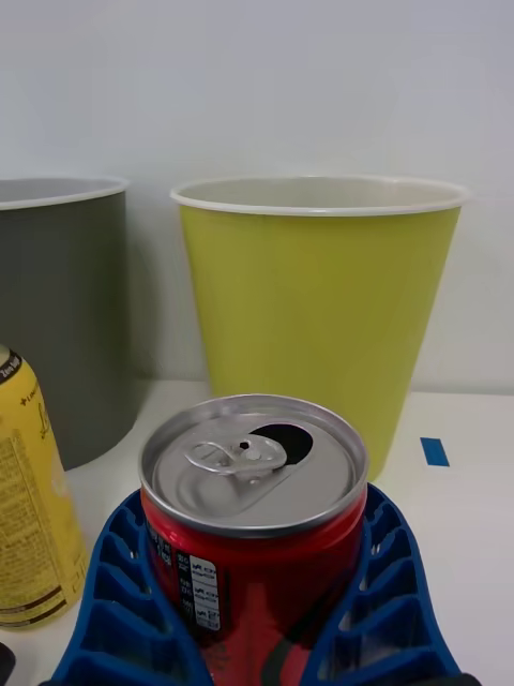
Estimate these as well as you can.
Question: At what distance from the camera does the surface at [265, 241] appear (millimetres)? Roughly is fine. Spell it out.
Answer: two hundred twenty-five millimetres

Question: Along the viewing direction, how far away is the surface at [486, 50] (millimetres)? Roughly is fine. Spell it out.
Answer: three hundred twenty-one millimetres

Question: How far off is the surface at [166, 253] from whoever took this picture (millimetres)? Roughly is fine. Spell it out.
Answer: four hundred twenty-seven millimetres

Question: Estimate the distance between the camera and the surface at [211, 294]. (in millimetres) Roughly is fine. Spell it out.
Answer: two hundred sixty-nine millimetres

Question: distance camera the surface at [463, 129]
(in millimetres) Roughly is fine. Spell it out.
Answer: three hundred forty-seven millimetres

Question: What's the as-the-crow-flies distance from the surface at [49, 649] to the surface at [211, 294] (millimetres)? Roughly is fine. Spell it out.
Answer: two hundred twenty-six millimetres

